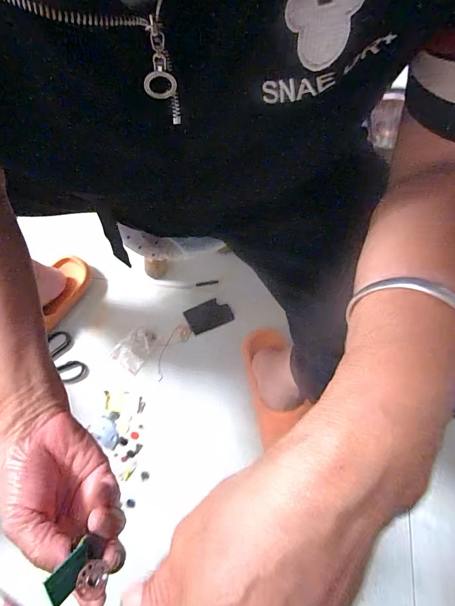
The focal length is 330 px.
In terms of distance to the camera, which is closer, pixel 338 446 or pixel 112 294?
pixel 338 446

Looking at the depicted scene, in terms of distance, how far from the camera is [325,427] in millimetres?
127

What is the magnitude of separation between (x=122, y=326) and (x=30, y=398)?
37.1 cm

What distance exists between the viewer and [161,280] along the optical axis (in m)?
0.65

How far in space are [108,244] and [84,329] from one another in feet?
0.55

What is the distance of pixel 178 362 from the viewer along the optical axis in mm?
617

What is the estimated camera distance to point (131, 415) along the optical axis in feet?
1.93

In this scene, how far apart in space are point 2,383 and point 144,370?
371 millimetres

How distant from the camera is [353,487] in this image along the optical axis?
0.383 feet

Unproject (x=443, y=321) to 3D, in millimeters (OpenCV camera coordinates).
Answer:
(92, 8, 152)

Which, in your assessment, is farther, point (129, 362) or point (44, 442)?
point (129, 362)

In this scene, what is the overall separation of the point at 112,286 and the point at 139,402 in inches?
8.80

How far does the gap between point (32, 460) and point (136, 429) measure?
0.37 m

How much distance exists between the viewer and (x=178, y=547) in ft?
0.44

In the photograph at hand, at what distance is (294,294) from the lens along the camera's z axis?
0.34 meters

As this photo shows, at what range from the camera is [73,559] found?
20.0 centimetres

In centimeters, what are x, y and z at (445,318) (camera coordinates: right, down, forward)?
(9.3, 0.6, 15.2)

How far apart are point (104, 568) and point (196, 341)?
42.9cm

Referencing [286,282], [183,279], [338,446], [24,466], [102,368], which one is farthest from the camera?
[183,279]

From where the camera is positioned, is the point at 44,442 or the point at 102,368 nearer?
the point at 44,442

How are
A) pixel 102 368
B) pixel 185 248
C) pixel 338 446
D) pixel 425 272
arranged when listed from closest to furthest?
pixel 338 446, pixel 425 272, pixel 185 248, pixel 102 368

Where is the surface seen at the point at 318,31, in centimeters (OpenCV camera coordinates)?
(3.7, -11.1, 13.5)

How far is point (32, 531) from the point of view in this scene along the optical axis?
209 mm
